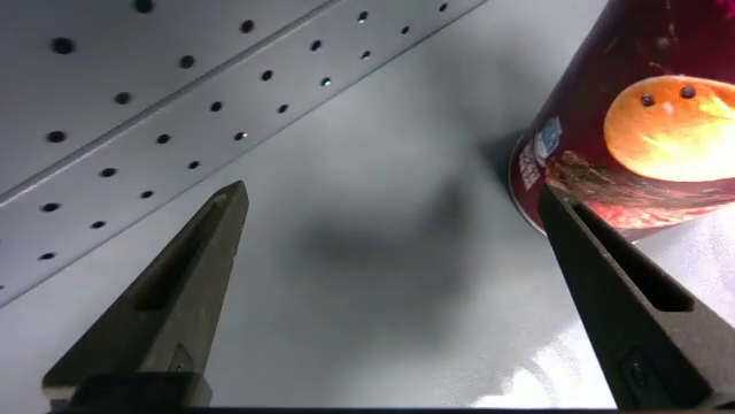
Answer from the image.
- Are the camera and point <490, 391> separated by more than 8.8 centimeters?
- yep
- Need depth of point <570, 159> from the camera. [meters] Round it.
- 0.13 meters
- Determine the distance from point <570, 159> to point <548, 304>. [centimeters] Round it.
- 7 centimeters
